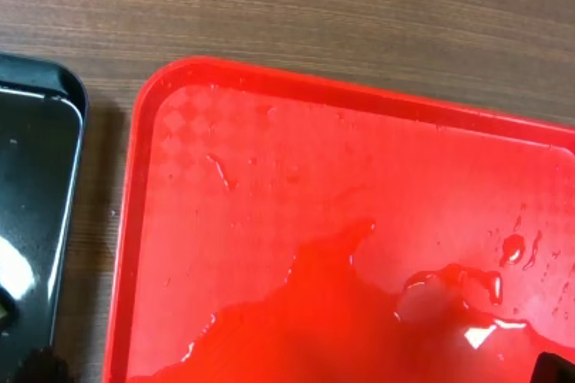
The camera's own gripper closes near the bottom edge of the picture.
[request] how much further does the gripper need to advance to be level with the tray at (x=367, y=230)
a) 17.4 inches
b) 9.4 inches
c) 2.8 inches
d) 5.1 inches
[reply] b)
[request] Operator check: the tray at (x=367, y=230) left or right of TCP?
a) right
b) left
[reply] a)
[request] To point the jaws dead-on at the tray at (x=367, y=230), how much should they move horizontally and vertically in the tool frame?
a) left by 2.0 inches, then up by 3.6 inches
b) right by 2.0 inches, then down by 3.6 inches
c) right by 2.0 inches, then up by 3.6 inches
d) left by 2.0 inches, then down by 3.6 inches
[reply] b)
